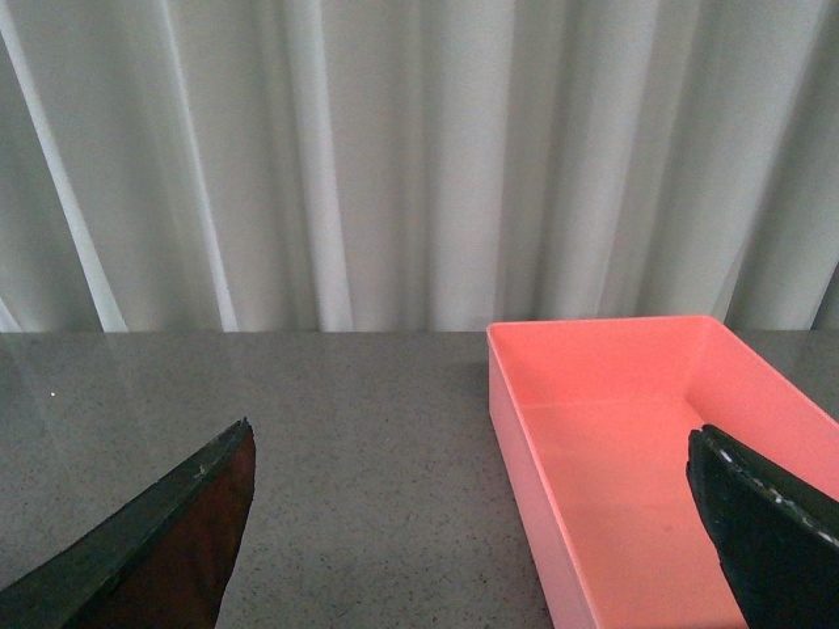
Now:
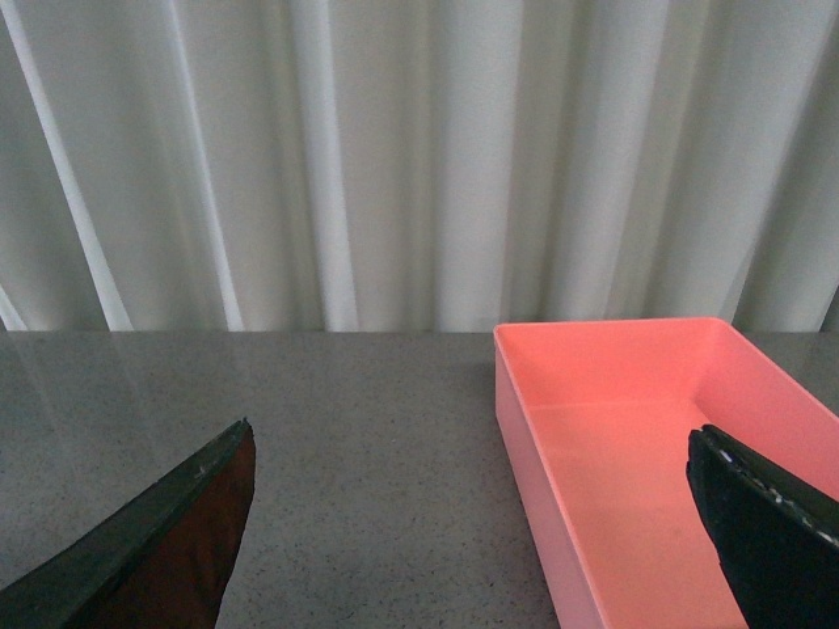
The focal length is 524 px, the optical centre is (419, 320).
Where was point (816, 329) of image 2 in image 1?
[807, 327]
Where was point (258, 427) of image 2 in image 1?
[255, 427]
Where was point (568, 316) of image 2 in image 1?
[561, 315]
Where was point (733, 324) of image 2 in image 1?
[725, 322]
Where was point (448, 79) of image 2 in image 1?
[441, 79]
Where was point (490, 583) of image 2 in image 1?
[484, 581]
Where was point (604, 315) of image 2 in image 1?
[598, 313]
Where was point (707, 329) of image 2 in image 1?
[699, 327]
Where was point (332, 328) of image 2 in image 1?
[327, 328]
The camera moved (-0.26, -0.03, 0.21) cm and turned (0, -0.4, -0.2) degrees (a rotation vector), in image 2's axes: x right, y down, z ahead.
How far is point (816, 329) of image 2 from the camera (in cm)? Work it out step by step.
Same point in image 1: (807, 327)
Lens distortion: small
With the camera's turn undone = (807, 327) rotated by (0, 0.4, 0.2) degrees = (813, 328)
Parallax in x = 813 - 816 = -3 px, too small to triangulate
Depth by eye ~ 71.0 cm
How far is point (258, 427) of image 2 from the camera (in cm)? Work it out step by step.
Same point in image 1: (255, 427)
Lens distortion: small
With the camera's turn undone = (255, 427) rotated by (0, 0.4, 0.2) degrees = (259, 426)
Parallax in x = 259 - 258 = 1 px, too small to triangulate
Depth by eye ~ 54.2 cm
